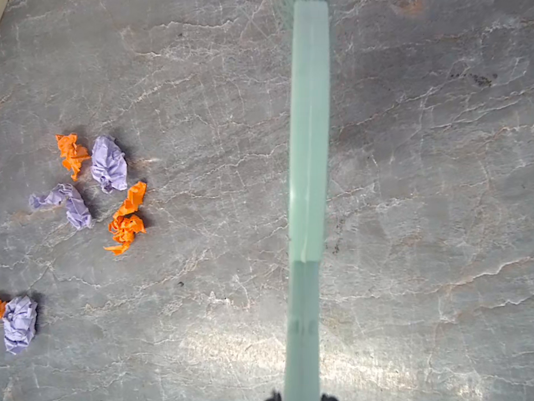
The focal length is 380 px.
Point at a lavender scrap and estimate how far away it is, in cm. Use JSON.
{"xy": [109, 163], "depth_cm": 30.6}
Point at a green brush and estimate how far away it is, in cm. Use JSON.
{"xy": [304, 303], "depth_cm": 9.4}
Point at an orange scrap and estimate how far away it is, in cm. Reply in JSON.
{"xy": [124, 226], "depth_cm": 30.8}
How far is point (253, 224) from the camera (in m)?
0.292
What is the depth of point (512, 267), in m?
0.245
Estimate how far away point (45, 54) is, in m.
0.337
